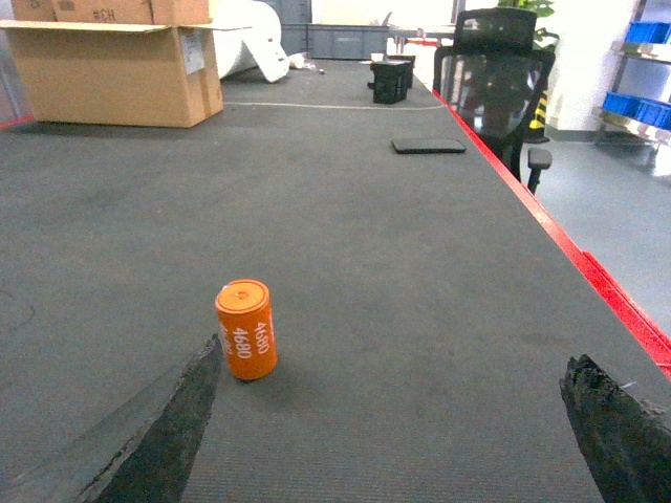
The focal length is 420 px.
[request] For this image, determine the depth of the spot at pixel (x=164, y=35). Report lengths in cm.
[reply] 102.4 cm
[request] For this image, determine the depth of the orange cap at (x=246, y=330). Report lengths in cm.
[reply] 34.3 cm
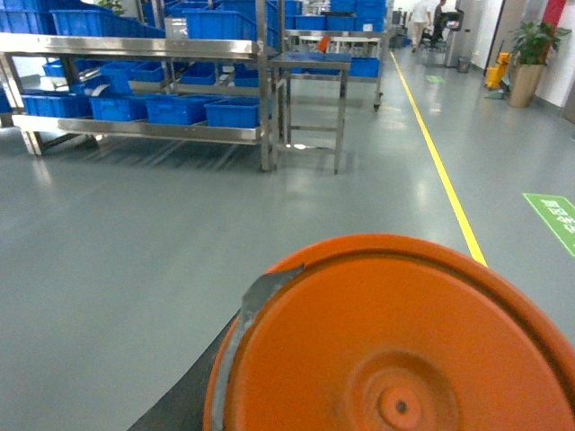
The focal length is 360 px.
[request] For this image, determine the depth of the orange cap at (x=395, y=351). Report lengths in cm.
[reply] 10.7 cm
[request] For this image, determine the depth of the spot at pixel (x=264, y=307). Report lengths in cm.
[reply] 11.7 cm
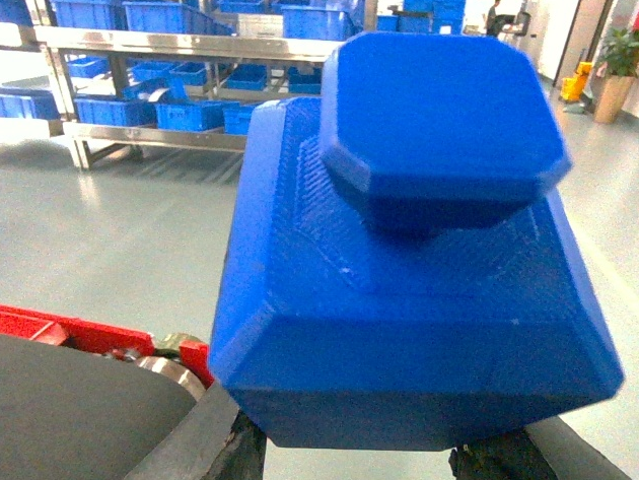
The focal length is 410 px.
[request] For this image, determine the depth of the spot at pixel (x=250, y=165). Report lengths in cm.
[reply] 6.9 cm
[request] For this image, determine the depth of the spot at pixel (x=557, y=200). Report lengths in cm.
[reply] 6.8 cm
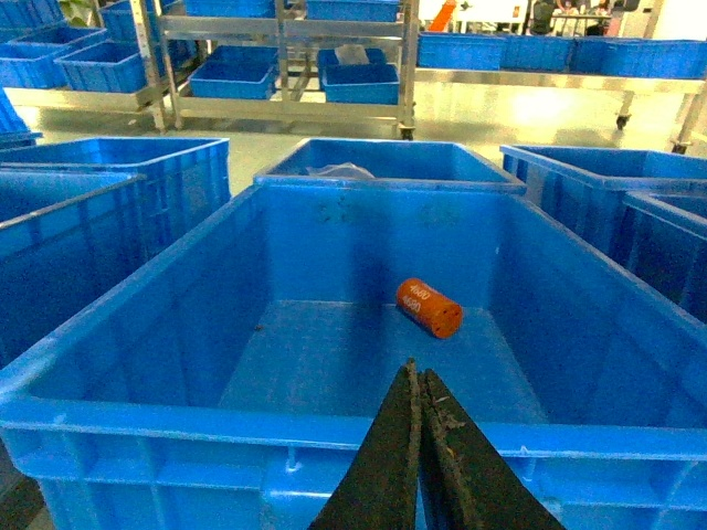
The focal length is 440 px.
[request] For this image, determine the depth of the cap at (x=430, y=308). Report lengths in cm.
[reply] 50.7 cm
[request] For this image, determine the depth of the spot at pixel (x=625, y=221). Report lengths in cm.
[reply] 55.8 cm
